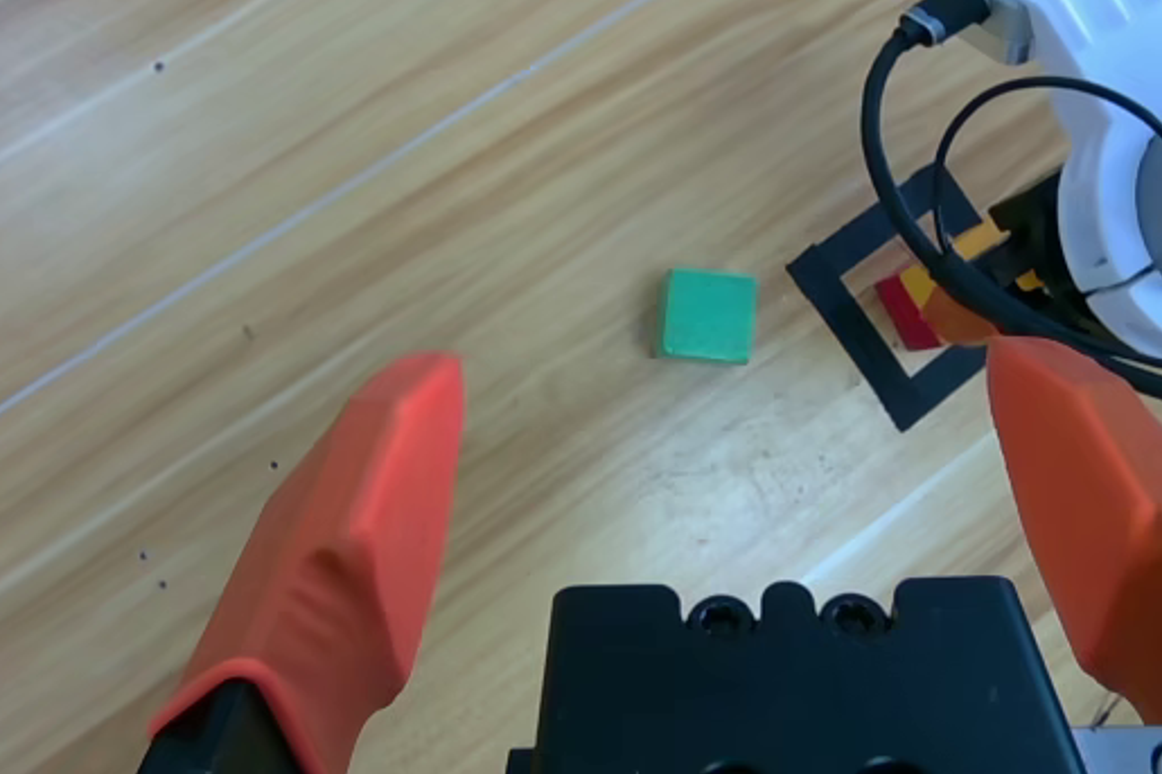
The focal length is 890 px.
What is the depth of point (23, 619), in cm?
39.3
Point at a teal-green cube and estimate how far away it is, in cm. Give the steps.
Pixel: (707, 310)
Edge pixels: (662, 311), (754, 320)
Size in pixels = √((754 − 662)² + (320 − 311)²) = 92 px
Physical size ≈ 4.2 cm
Distance from the camera = focal length × physical size ÷ size in pixels = 890 × 4.2 ÷ 92 = 40.6 cm
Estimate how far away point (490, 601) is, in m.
0.418
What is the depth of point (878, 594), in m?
0.440
